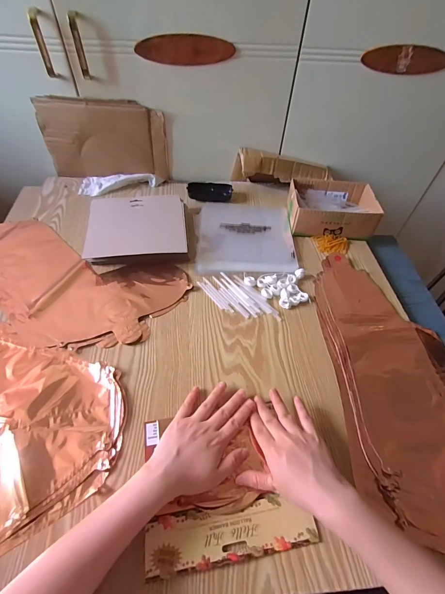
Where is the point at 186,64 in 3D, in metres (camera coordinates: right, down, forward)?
(-0.074, -0.478, 0.618)

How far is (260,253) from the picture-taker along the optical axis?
64.3cm

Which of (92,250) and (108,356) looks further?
(92,250)

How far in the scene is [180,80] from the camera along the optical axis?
2.097 feet

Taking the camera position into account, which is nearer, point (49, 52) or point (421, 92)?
point (49, 52)

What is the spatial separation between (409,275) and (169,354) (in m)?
0.525

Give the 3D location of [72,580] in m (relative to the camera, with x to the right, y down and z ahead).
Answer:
(-0.136, 0.258, 0.273)

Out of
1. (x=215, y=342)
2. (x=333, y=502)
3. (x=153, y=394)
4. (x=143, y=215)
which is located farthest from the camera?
(x=143, y=215)

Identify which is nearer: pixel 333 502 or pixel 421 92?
pixel 333 502

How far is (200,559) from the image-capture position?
327mm

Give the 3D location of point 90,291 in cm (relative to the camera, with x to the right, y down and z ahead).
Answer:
(-24.3, -1.0, 55.4)

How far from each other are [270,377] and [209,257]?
27.5 cm

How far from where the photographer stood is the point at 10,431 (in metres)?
0.399

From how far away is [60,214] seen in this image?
0.698m

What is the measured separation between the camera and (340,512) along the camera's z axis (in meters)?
0.317

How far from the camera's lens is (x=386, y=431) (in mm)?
422

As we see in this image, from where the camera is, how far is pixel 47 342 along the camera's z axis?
0.482 metres

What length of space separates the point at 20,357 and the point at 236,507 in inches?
15.07

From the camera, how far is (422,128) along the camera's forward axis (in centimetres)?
75.7

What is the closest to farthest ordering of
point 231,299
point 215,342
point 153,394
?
point 153,394 < point 215,342 < point 231,299

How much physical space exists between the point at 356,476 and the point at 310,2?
0.816 meters

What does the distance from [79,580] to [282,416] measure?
0.268 m

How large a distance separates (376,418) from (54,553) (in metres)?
0.413
